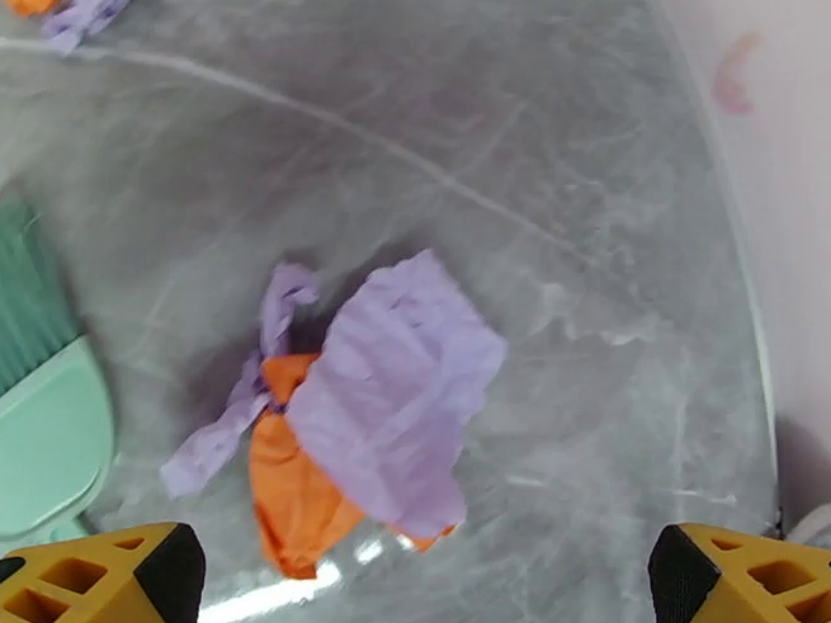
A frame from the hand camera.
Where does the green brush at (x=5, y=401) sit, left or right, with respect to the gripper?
left
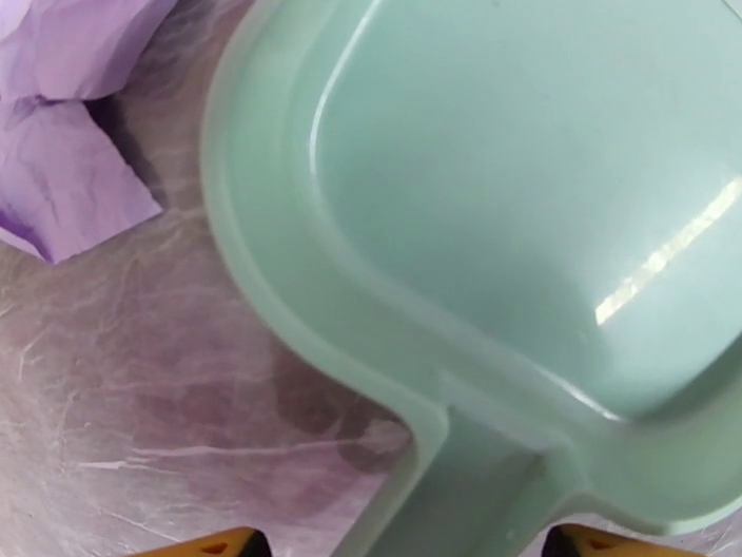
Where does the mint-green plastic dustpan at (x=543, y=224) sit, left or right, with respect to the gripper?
right
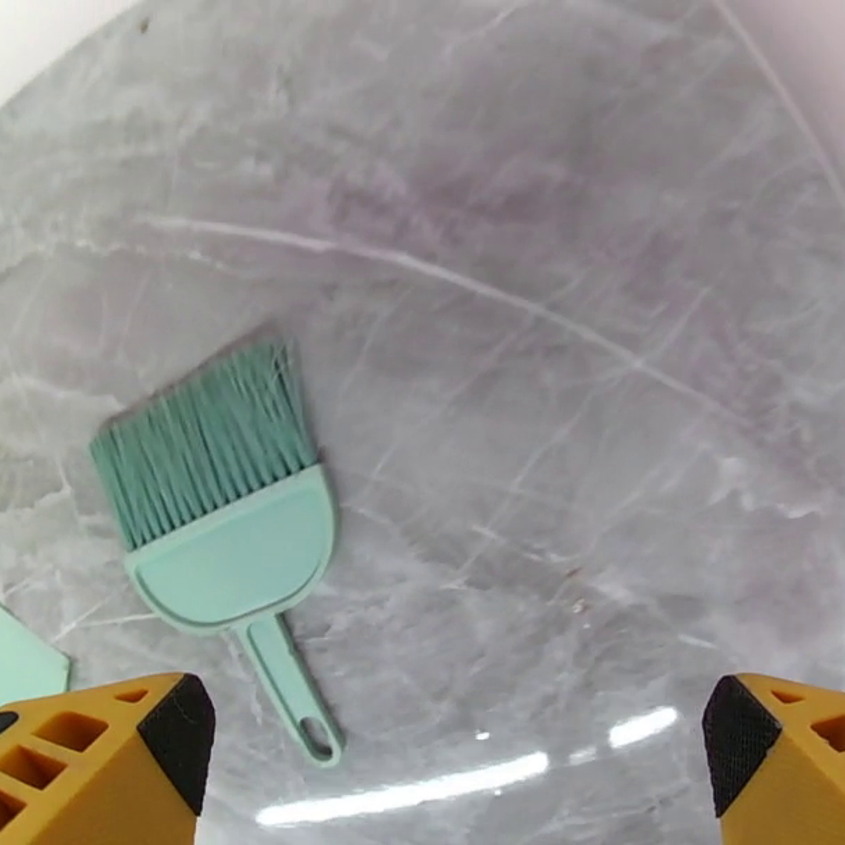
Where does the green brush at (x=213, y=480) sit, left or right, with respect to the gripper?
left
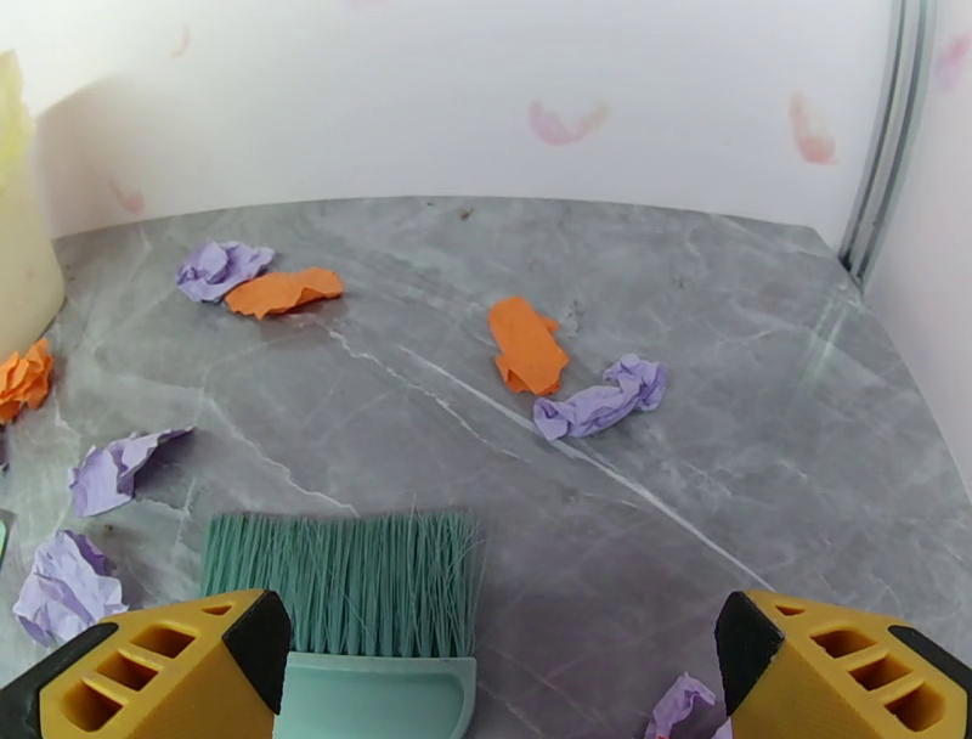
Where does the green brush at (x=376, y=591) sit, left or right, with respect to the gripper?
left
